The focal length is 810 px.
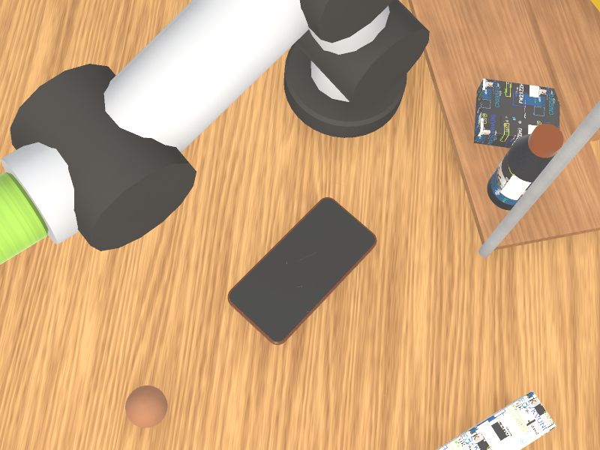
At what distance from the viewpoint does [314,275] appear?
844 millimetres

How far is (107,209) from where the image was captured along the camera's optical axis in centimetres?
61.2

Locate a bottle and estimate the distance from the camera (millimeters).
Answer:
(523, 165), 790 millimeters

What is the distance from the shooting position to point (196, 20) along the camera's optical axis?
625 millimetres

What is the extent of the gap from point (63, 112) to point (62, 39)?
0.346 meters

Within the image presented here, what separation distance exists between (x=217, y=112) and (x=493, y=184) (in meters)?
0.345

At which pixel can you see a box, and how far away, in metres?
(512, 111), 0.887 metres

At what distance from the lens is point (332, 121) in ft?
2.884

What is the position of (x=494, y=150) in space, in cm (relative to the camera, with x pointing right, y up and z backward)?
(21.7, 8.3, -90.3)

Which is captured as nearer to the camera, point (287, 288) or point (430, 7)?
point (287, 288)

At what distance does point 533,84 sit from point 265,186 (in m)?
0.333

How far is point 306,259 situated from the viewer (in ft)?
2.787

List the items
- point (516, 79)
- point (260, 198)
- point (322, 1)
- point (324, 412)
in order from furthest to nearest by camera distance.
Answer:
point (516, 79), point (260, 198), point (324, 412), point (322, 1)

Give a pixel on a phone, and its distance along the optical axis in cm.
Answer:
(301, 270), 84.5 cm

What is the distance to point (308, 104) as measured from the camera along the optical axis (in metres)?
0.883

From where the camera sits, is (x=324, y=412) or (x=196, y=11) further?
(x=324, y=412)

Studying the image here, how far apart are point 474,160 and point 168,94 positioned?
0.401 meters

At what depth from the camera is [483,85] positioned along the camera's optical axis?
0.897 m

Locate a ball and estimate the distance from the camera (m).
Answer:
(146, 406), 0.758 m

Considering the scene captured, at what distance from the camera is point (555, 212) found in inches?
34.65

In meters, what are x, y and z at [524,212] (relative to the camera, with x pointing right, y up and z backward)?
(0.207, 0.011, -0.745)
